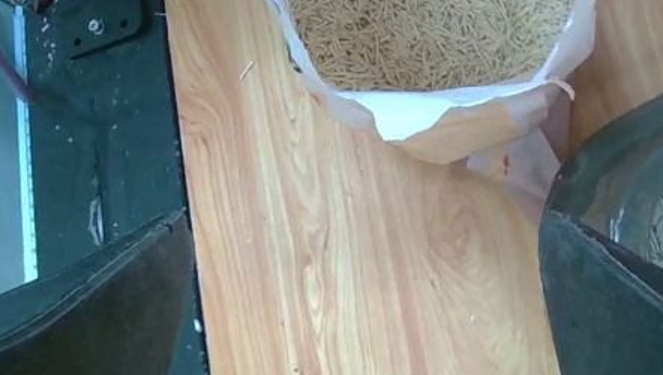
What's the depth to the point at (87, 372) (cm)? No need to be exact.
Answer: 10 cm
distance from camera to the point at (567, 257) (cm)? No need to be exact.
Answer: 13 cm
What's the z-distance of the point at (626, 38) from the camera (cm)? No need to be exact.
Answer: 34 cm
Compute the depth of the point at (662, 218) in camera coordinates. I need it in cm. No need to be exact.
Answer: 31 cm
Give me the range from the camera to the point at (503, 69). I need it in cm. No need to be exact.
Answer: 31 cm
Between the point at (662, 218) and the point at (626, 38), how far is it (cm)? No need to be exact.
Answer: 10 cm
